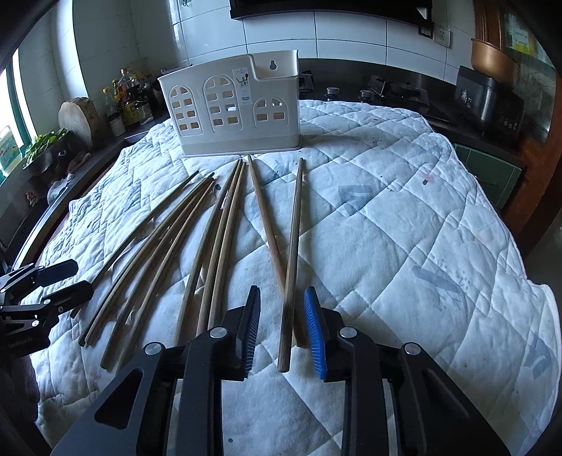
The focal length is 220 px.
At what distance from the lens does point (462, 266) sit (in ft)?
0.47

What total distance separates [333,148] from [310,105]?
23.0 centimetres

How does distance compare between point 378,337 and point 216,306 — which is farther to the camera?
point 216,306

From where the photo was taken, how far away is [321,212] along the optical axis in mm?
198

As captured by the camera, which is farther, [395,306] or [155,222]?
[155,222]

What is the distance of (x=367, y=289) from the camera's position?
5.69 inches

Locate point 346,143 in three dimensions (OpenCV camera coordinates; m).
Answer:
(0.099, -0.142, 0.289)

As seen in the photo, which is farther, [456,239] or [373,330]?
[456,239]

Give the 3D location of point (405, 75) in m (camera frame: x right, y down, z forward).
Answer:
(0.585, -0.762, 0.658)

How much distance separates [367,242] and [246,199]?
0.415ft

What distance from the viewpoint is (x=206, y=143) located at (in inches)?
11.21

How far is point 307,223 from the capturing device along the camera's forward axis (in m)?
0.19

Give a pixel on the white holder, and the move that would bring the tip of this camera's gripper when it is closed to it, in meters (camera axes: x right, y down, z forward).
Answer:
[234,105], offset (-0.060, -0.207, 0.106)

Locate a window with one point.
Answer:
(16, 116)

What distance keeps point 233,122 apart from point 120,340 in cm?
27.9

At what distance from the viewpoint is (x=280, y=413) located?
0.314ft

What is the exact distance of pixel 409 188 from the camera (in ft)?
0.70

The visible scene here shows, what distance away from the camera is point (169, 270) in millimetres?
170

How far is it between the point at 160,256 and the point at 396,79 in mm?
1122

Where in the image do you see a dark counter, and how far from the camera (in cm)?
(404, 102), 55.2 cm

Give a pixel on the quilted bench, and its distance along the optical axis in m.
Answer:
[404,228], 0.177 m
